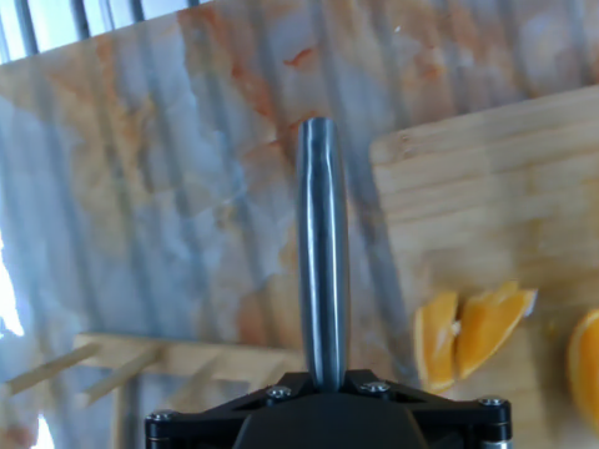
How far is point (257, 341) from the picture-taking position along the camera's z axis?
39.4 cm

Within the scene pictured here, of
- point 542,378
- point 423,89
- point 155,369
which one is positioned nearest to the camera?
point 542,378

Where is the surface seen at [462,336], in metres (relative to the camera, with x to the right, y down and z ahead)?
(0.097, 0.067, 0.331)

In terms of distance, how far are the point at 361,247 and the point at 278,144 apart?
91mm

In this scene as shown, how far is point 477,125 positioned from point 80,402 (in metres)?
0.336

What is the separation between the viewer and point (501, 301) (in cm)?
32.7

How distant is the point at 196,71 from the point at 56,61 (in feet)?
0.332

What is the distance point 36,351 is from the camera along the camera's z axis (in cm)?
41.9

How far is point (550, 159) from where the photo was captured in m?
0.345

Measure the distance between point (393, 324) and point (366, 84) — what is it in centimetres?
16.4

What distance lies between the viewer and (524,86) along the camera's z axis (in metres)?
0.363

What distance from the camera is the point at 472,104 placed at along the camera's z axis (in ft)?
1.208

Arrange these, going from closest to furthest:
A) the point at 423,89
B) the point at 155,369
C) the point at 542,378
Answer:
1. the point at 542,378
2. the point at 423,89
3. the point at 155,369

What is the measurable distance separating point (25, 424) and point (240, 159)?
0.818ft

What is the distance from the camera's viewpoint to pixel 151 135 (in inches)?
15.83

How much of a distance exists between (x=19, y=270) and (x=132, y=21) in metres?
0.194

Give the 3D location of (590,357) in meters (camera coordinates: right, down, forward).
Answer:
(0.169, 0.077, 0.318)

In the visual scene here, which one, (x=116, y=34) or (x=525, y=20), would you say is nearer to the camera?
(x=525, y=20)

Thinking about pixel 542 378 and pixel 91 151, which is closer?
pixel 542 378

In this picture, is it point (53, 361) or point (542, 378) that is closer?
point (542, 378)

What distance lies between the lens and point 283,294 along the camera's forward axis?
39.1 cm

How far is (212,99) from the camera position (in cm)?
39.5

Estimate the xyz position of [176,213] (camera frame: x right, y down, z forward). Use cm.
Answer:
(-8.6, -0.7, 40.1)
